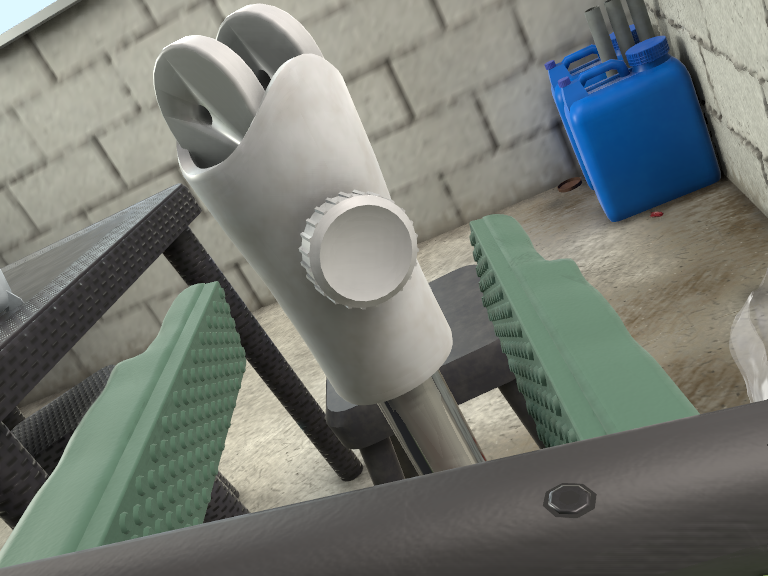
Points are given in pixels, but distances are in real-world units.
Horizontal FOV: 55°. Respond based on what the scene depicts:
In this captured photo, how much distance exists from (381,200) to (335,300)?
0.104 feet

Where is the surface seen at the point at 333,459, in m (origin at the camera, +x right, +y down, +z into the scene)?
(-0.105, 0.358, 1.536)

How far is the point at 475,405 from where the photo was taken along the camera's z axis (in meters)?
1.587

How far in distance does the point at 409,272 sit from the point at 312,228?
1.25 inches

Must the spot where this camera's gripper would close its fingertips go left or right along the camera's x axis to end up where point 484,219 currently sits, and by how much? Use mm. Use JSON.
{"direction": "right", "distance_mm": 31}

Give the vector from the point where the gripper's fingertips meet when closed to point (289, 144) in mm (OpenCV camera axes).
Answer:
(-20, -44, 31)

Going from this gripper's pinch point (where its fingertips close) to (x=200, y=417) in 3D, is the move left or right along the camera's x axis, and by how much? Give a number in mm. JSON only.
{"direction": "left", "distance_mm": 29}

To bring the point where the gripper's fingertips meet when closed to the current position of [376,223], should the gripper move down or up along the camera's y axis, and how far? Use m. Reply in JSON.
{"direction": "up", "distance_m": 0.020}

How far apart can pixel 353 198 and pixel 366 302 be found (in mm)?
30

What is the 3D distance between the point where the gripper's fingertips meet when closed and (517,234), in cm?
4.5

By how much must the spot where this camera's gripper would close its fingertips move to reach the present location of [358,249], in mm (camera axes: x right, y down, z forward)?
(0, -12, 25)

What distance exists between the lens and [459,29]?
227.2 cm

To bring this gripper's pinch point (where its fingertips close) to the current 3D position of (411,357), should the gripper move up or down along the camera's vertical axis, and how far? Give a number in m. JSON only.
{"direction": "down", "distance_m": 0.022}

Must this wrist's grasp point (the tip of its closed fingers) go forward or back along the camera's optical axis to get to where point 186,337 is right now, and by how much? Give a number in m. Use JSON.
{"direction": "back", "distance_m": 0.033}

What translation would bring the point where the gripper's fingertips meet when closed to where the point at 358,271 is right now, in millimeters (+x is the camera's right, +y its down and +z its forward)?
(0, -6, 27)

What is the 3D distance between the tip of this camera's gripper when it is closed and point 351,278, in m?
0.027

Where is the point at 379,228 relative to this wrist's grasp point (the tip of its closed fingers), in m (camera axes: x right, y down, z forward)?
(0.006, -0.019, 0.026)

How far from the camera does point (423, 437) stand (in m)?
0.275

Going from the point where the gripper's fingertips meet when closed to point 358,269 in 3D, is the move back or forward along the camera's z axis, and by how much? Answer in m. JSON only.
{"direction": "forward", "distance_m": 0.027}

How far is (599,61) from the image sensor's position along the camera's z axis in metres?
2.177
